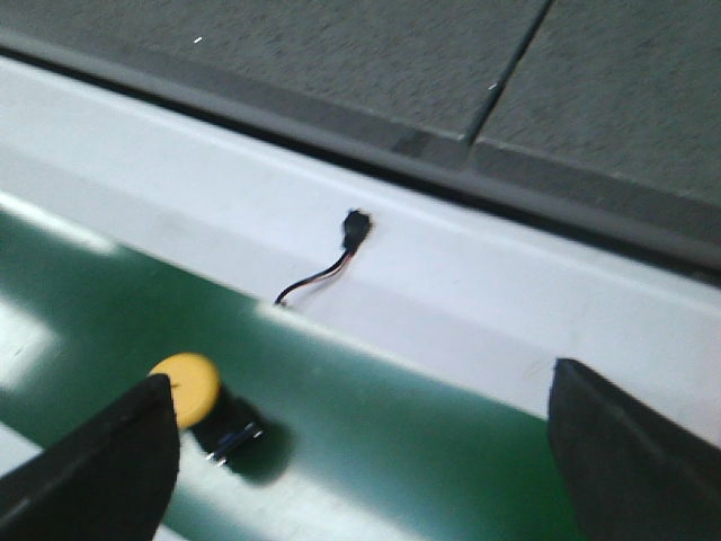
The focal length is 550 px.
Along the tool's pointing axis, how far past the tip is the yellow button seen at 188,389, in cm? Number only.
Answer:
13.3
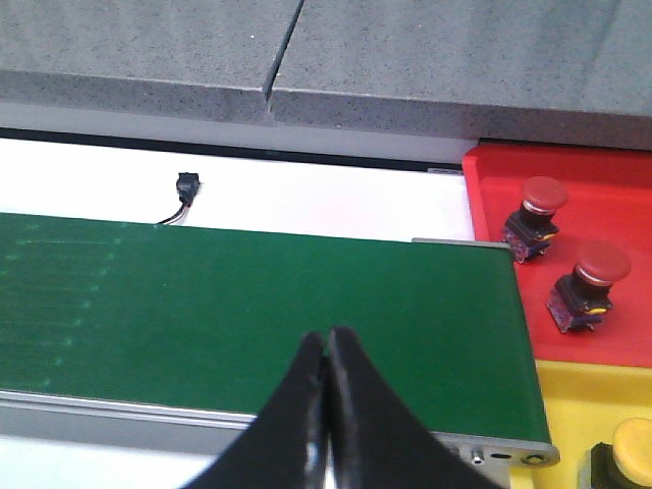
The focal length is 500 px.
Along the tool's pointing axis, how far past the tip is the yellow tray seen at 572,398, in cm? Number only.
Answer:
21.1
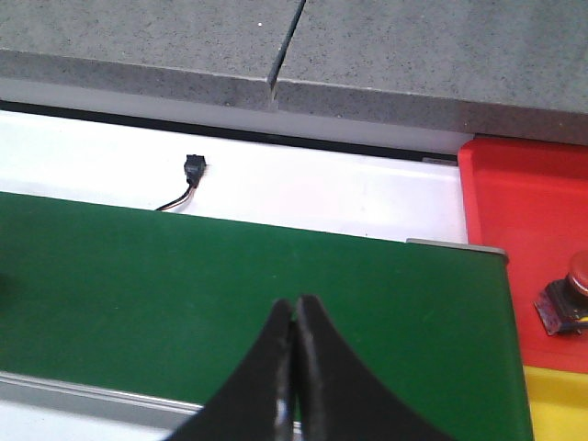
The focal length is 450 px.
Along the tool's pointing axis, how far past the tip is the yellow tray seen at 557,403, in cm? Number only.
Answer:
17.6
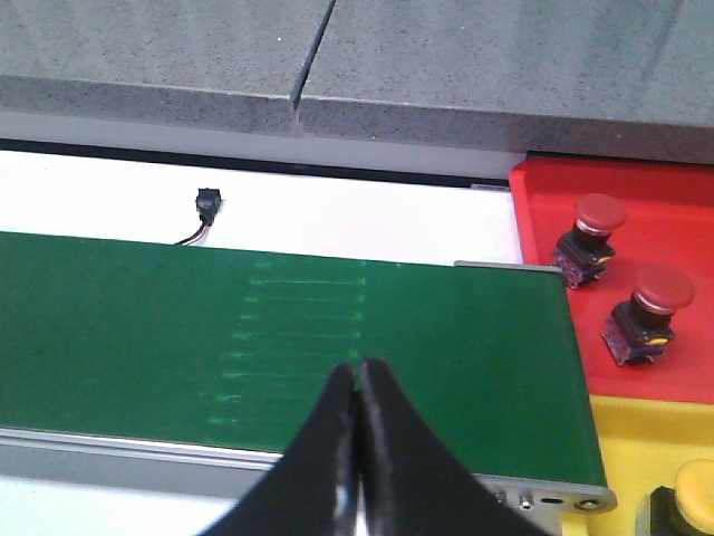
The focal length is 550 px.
Along the tool's pointing axis, how far past the tip is the yellow tray seen at 635,446, in cm? Number only.
Answer:
20.7
